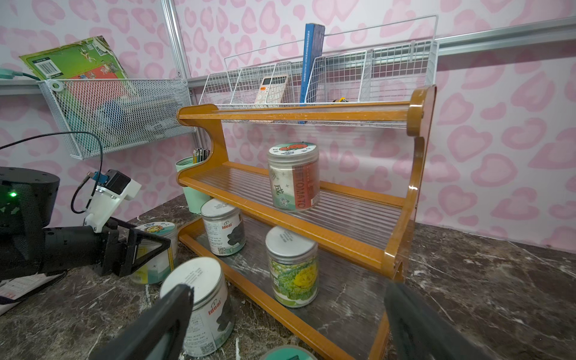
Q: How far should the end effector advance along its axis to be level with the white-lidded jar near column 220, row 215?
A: 27.9 centimetres
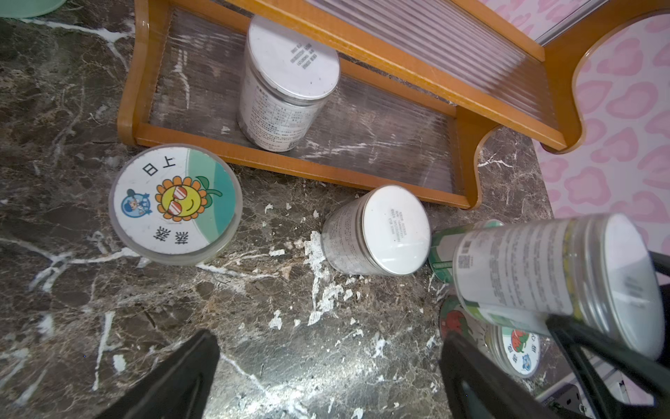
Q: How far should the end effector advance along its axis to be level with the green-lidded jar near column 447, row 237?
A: 22.9 centimetres
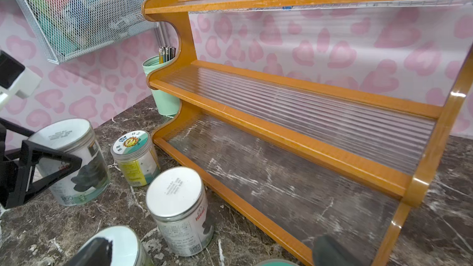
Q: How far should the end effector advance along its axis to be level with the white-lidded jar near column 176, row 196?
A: 16.6 centimetres
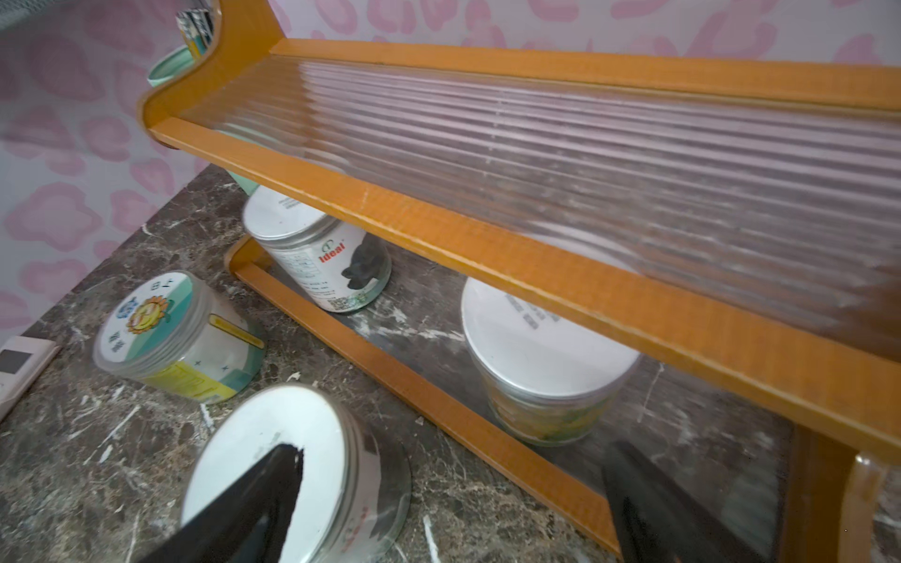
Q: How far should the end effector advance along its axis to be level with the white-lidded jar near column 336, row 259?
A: 16.7 centimetres
